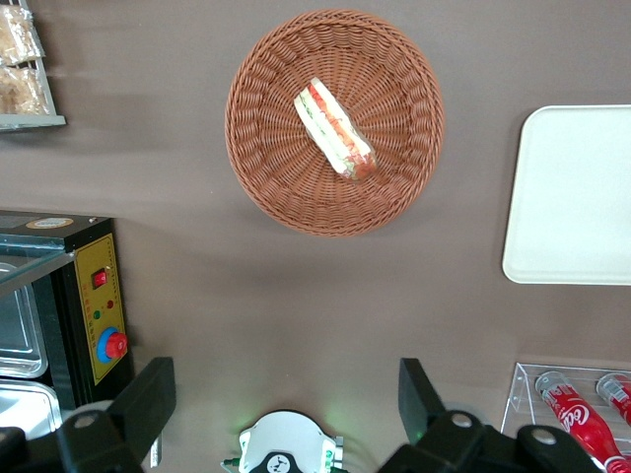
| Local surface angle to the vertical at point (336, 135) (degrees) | 49 |
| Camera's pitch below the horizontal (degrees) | 72 |
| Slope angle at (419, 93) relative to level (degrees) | 63 |
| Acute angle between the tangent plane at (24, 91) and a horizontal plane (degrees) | 8 |
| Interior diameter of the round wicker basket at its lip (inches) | 11 |
